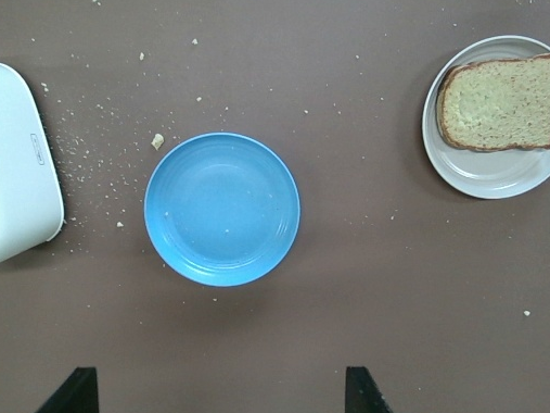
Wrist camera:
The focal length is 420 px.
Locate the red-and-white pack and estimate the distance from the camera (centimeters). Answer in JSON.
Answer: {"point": null, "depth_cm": null}
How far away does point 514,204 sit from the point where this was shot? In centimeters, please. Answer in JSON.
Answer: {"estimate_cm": 58.3}
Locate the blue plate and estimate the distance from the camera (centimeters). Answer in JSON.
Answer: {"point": [222, 208], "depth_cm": 55.1}
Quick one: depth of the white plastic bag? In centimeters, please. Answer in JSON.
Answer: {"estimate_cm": null}
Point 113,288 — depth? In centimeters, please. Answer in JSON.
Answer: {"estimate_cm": 56.4}
